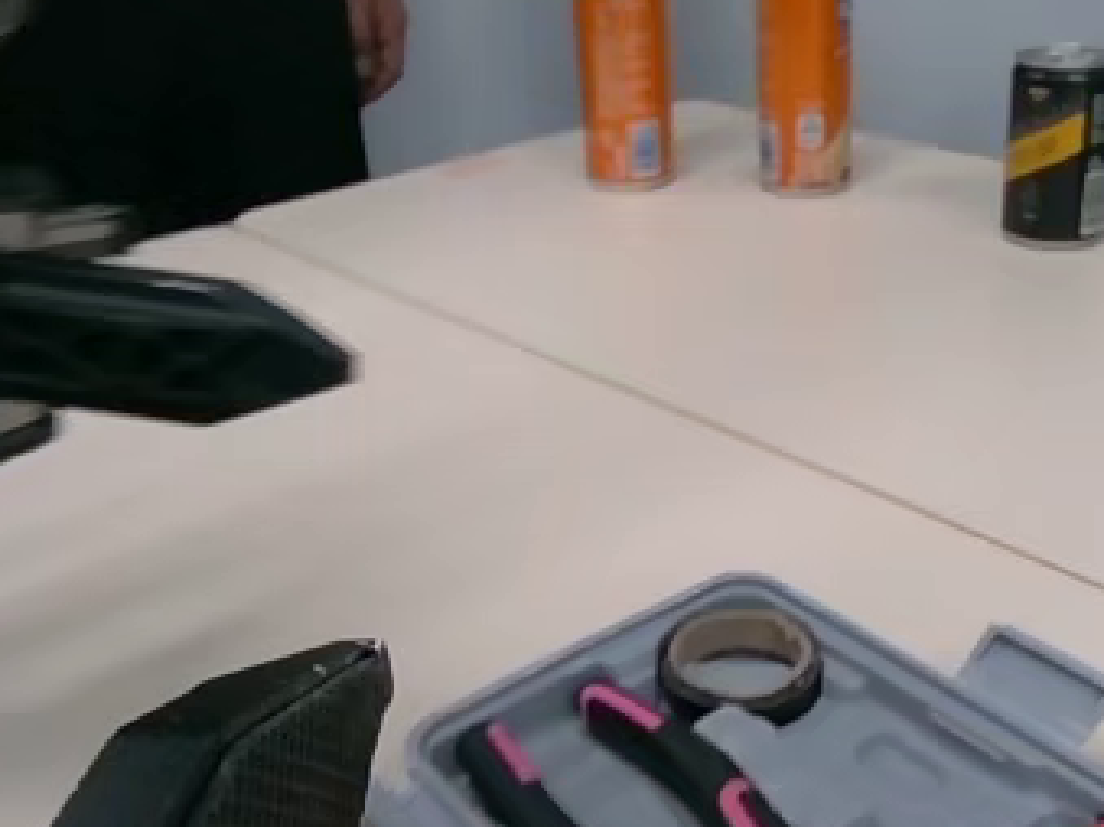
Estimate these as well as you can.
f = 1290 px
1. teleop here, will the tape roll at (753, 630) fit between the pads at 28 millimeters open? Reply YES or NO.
NO.
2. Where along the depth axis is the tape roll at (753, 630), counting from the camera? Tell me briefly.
From the lens, the tape roll at (753, 630) is about 14.1 inches away.
